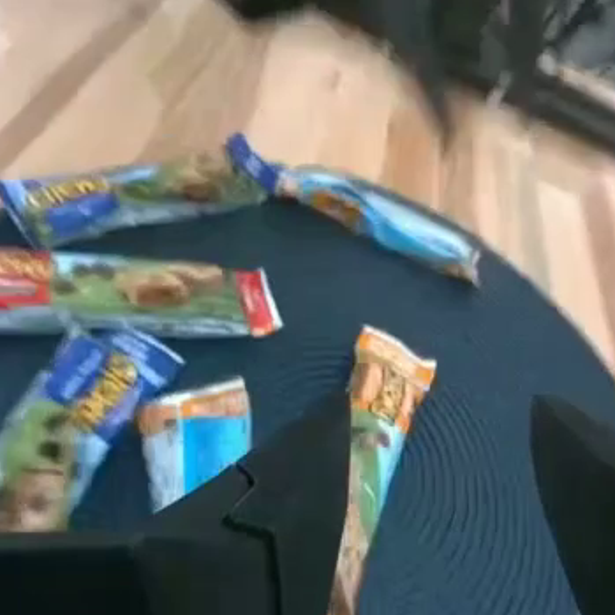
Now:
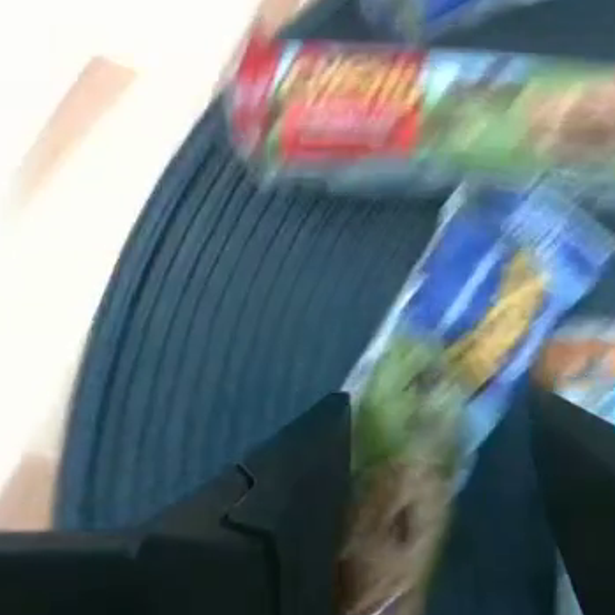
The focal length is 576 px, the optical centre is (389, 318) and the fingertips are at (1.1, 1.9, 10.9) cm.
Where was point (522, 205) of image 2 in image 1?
[119, 334]
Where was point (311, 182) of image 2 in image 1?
out of view
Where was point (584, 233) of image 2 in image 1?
[161, 349]
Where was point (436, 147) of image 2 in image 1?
[60, 302]
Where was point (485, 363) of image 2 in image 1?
[97, 414]
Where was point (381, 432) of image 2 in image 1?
[21, 454]
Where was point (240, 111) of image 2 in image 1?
out of view
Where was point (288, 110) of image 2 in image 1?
out of view
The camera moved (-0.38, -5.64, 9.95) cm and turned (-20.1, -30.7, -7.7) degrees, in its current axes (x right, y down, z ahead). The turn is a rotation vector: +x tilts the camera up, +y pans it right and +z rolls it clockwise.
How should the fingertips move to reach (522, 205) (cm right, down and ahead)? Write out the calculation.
Same point in image 1: (119, 334)
Lens distortion: small
With the camera's turn undone = (119, 334) rotated by (20.1, 30.7, 7.7) degrees = (456, 114)
Shift in y = 114 - 205 = -91 px
Pixels from centre = 114 - 318 = -204 px
Depth = (focal length * move down - pixels from centre * move ahead) / shift = (576 * (-5.64) - (-204) * 9.95) / (-91) = (-3248.64 - (-2029.8)) / (-91) = -1218.84 / (-91) = 13.4 cm
Right of the camera = (x - centre x) * depth / focal length = (522 - 389) * 13.4 / 576 = 3.1 cm
Down from the camera = (y - centre y) * depth / focal length = (205 - 318) * 13.4 / 576 = -2.6 cm
From the fingertips = (right, down, depth) - fingertips = (3.1, -2.6, 13.4) - (1.1, 1.9, 10.9) = (2.0, -4.5, 2.5) cm
Is that point where the fingertips would close? no
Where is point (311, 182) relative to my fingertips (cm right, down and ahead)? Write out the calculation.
Same point in image 1: out of view, so can't triangulate
Estimated depth ≈ 13.7 cm
Right of the camera = (x - centre x) * depth / focal length = (311 - 389) * 13.7 / 576 = -1.9 cm
Down from the camera = (y - centre y) * depth / focal length = (182 - 318) * 13.7 / 576 = -3.2 cm
From the fingertips = (right, down, depth) - fingertips = (-1.9, -3.2, 13.7) - (1.1, 1.9, 10.9) = (-3.0, -5.1, 2.8) cm
Is that point where the fingertips would close? no
